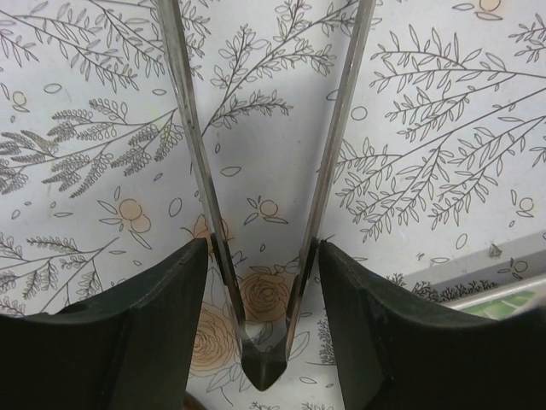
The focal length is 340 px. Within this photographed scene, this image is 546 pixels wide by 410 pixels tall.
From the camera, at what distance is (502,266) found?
14.8 cm

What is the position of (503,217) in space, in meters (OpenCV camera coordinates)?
(0.103, 0.004, 0.144)

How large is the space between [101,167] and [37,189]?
3.4 cm

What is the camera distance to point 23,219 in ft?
0.520

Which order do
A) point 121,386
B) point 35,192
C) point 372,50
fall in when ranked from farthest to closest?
point 35,192
point 372,50
point 121,386

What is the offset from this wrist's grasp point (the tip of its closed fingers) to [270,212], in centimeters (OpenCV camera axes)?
(0.3, -1.6, 0.0)

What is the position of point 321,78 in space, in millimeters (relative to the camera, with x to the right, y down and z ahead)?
(22, -53, 136)

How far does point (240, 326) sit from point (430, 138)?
4.78 inches

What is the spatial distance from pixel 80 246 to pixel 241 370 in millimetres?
100

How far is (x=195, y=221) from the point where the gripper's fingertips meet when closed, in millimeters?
33

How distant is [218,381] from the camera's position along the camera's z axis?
17.2 cm

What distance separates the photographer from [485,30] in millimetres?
128

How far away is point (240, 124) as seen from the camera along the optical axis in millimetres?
142

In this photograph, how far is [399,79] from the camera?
0.439 ft

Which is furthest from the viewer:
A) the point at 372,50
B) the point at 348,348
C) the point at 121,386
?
the point at 372,50

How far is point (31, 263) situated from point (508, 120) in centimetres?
22.6

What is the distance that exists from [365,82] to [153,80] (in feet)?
0.288

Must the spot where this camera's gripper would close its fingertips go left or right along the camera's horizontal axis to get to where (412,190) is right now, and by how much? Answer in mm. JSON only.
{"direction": "right", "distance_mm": 64}

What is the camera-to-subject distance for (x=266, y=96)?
13.9 centimetres

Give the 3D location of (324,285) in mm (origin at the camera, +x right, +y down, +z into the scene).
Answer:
(24, 31, 136)

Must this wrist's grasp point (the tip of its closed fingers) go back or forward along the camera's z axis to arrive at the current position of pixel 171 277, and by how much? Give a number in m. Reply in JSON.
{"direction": "back", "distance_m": 0.051}

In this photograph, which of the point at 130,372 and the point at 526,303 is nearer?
the point at 130,372

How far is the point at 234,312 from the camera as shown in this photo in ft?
0.531

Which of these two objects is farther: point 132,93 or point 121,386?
point 132,93

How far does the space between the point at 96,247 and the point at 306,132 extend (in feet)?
0.367

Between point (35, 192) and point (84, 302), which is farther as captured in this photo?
point (35, 192)

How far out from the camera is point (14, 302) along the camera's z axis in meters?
0.169
